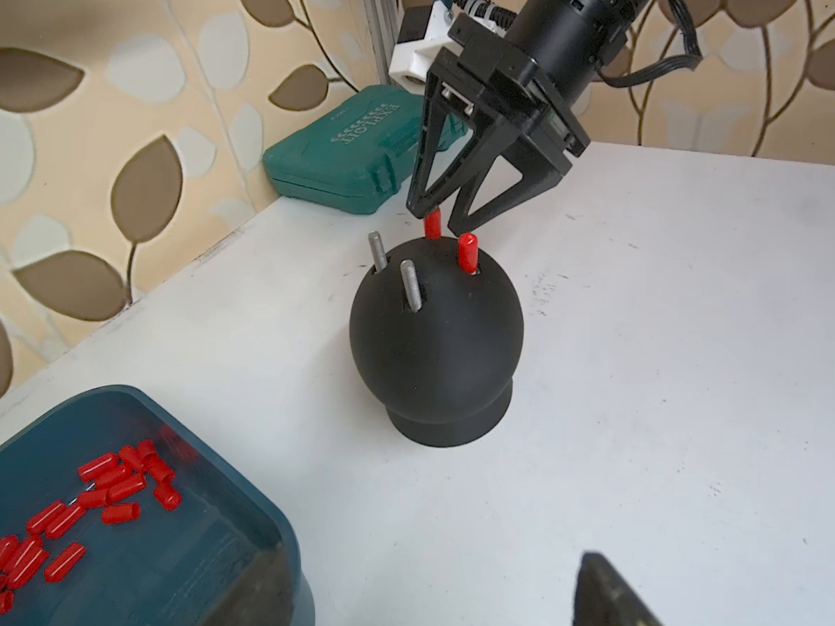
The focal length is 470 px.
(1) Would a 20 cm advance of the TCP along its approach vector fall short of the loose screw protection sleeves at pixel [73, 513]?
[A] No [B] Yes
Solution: [A]
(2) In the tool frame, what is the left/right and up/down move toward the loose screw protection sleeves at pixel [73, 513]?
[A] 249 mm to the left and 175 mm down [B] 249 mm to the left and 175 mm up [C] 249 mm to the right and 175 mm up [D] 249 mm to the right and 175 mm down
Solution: [A]
